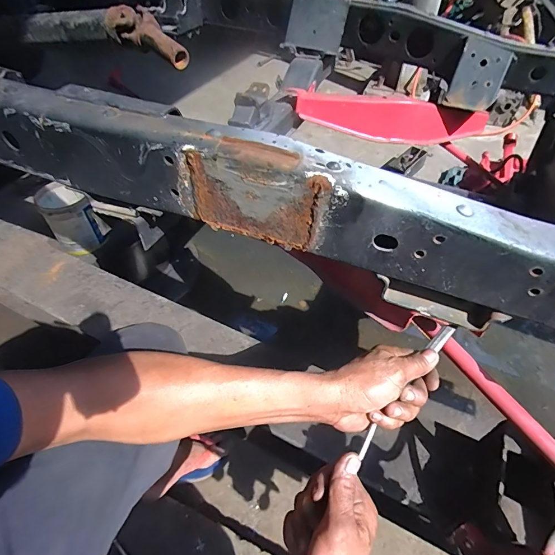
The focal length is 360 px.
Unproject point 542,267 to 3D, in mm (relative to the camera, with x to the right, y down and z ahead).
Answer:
(240, -9, 320)

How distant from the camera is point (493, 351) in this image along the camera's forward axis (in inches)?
41.43

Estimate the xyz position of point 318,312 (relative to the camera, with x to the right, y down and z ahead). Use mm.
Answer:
(130, 111, 1131)

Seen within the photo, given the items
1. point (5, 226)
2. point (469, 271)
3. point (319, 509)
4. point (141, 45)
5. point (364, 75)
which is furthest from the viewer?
point (364, 75)

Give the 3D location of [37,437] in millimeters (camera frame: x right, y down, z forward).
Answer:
(-186, 124, 276)

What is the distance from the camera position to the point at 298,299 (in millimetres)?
1152

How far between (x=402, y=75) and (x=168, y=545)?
6.425 feet

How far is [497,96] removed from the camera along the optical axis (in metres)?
0.788

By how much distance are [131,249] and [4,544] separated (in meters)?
0.875

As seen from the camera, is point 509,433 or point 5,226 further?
point 5,226

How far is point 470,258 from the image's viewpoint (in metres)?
0.342

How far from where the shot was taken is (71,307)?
0.674 metres

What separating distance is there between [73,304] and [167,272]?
495 mm

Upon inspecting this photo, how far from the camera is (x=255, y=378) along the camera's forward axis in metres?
0.344

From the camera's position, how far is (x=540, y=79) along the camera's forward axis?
0.768 m

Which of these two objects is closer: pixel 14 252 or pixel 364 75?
pixel 14 252

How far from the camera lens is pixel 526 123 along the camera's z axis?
168.7cm

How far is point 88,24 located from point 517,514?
103.8 centimetres

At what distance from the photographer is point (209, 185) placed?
38.2cm

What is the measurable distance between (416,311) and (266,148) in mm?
246

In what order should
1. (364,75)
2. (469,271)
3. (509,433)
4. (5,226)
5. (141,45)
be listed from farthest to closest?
(364,75), (5,226), (141,45), (509,433), (469,271)

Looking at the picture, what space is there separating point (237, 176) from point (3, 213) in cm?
82.7
